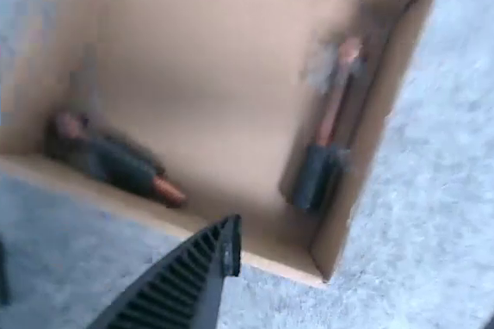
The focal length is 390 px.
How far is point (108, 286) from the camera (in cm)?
20.4
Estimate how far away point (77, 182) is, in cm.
17.4
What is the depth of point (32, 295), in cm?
20.2
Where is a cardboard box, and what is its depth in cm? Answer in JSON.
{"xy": [200, 34], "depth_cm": 21.0}
